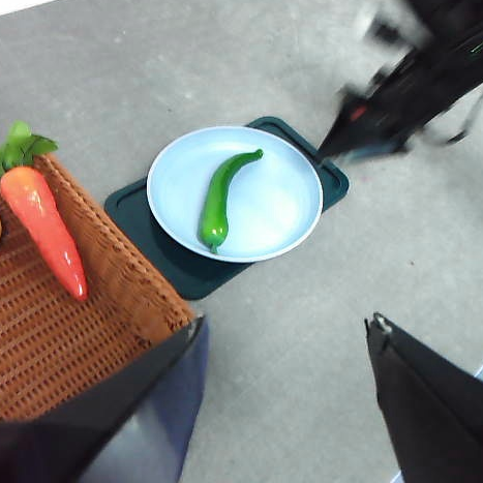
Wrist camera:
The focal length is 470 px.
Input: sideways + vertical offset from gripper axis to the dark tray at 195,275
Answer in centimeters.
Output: Left: 9.9 cm / down: 14.1 cm.
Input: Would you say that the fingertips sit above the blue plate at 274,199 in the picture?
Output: No.
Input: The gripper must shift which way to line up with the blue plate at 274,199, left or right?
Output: Left.
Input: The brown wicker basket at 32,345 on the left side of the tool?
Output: Yes.
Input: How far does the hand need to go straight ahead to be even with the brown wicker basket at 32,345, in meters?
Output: 0.239 m.
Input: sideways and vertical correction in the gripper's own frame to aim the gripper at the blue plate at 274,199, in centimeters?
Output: Left: 1.9 cm / down: 8.6 cm.
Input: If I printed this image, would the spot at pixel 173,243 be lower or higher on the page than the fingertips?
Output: Higher.
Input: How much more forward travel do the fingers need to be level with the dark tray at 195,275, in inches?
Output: 13.1 in.
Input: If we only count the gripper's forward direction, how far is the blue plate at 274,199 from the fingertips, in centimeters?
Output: 43.6 cm.
